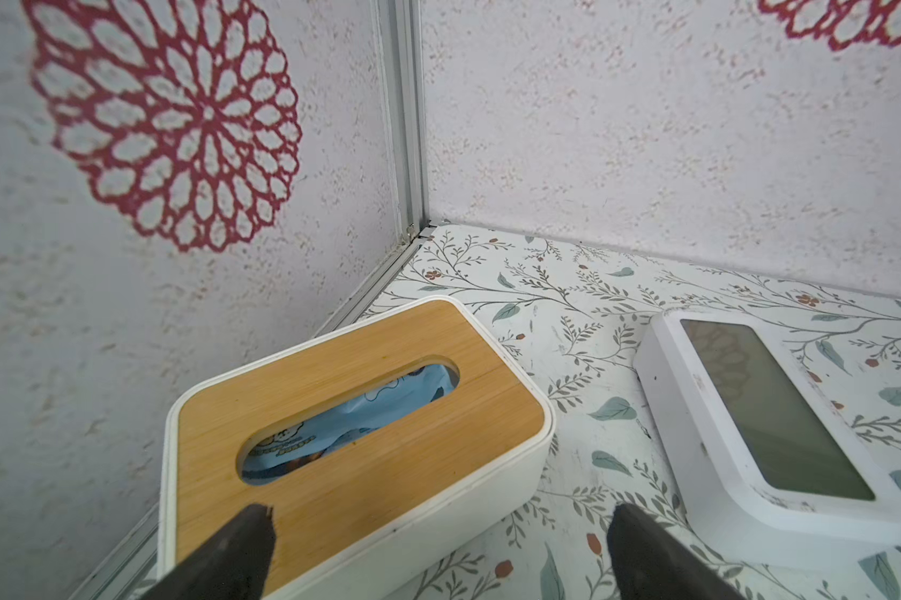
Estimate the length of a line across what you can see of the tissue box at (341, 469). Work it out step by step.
True span ≈ 13.5 cm
Endpoints: (267, 357), (413, 576)
Span in the image = √((413 - 267)² + (576 - 357)²) = 263 px
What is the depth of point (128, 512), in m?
0.246
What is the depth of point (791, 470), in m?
0.164
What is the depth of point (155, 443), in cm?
25.4
